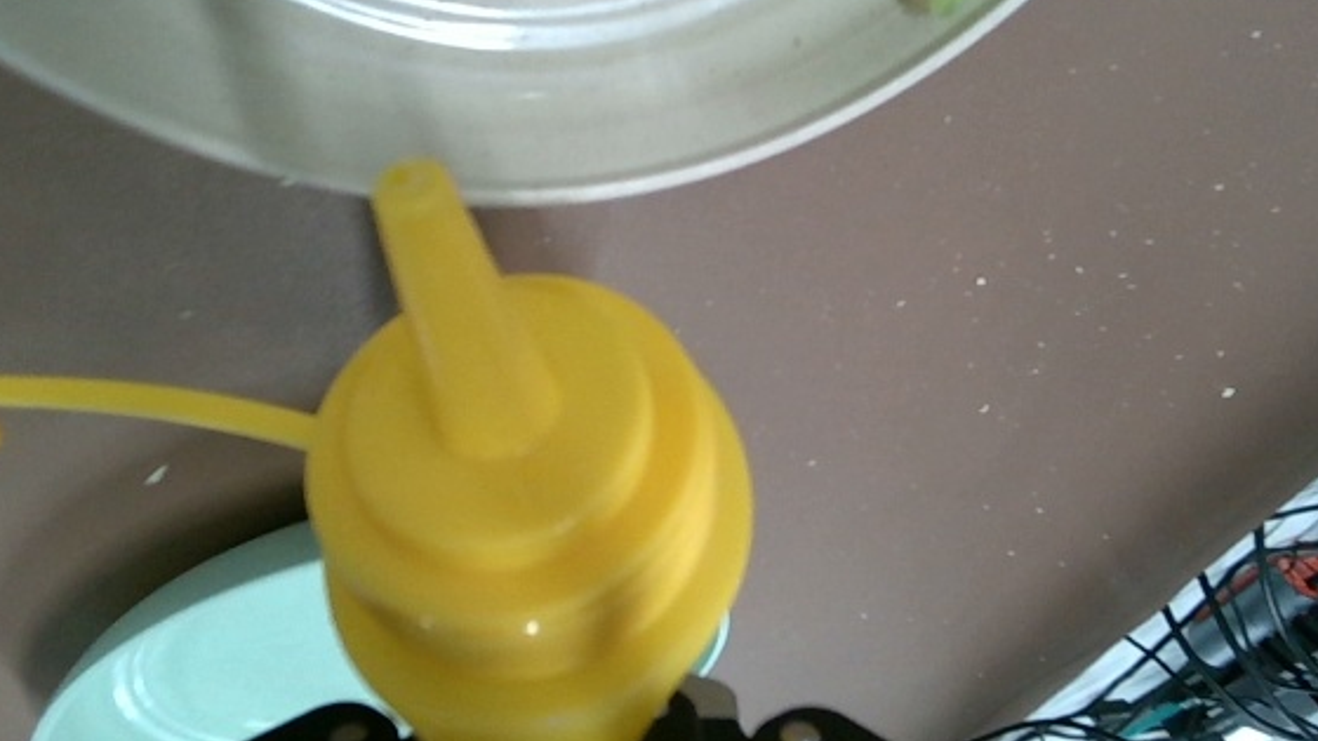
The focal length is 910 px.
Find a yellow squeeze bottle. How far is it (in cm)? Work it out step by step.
Position in the image: (528, 481)
Opposite edges: (384, 695), (613, 292)
Apparent size = √((613 − 384)² + (695 − 292)²) = 464 px
Real size ≈ 5.3 cm
Depth = focal length × real size ÷ apparent size = 910 × 5.3 ÷ 464 = 10.4 cm
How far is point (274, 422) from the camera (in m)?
0.197
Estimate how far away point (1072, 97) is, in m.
0.214
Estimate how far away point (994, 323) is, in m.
0.273
